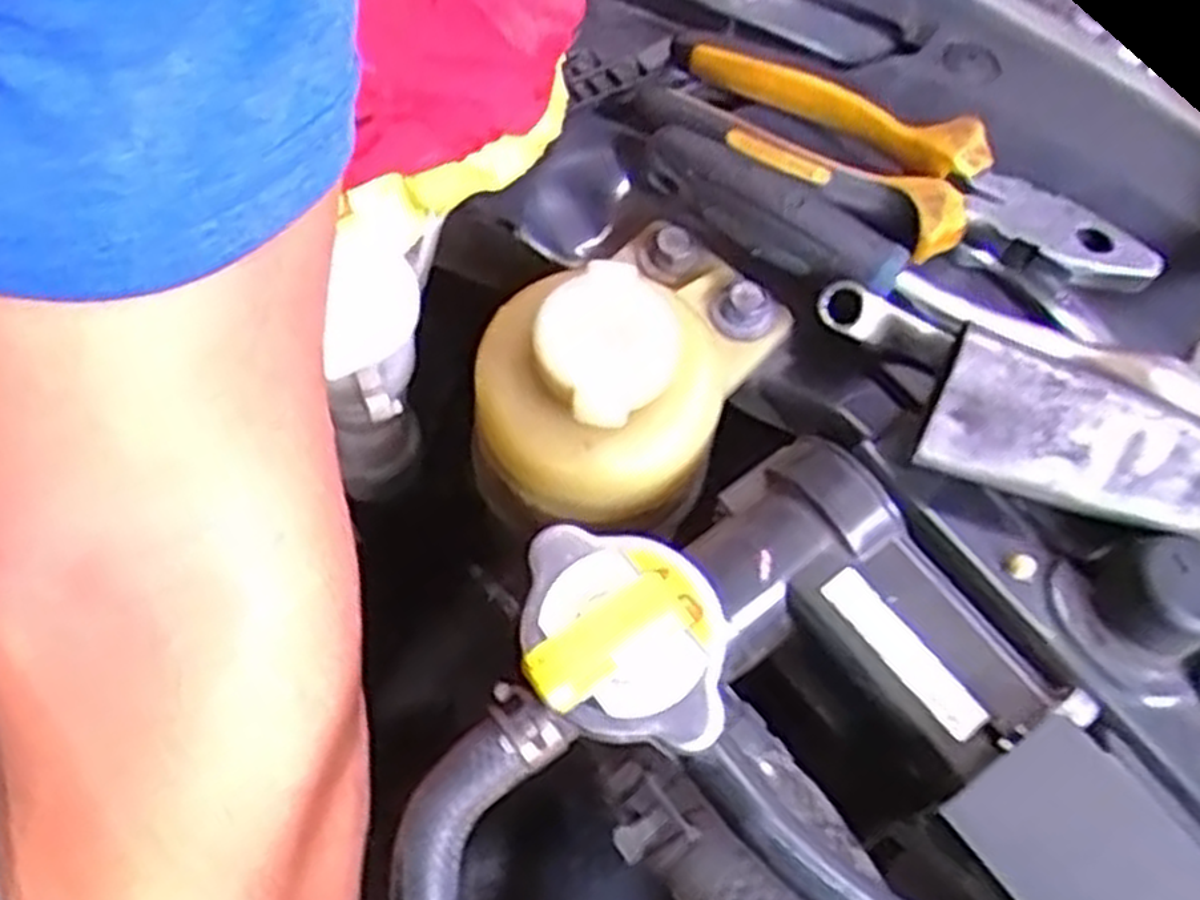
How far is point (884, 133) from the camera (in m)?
0.34
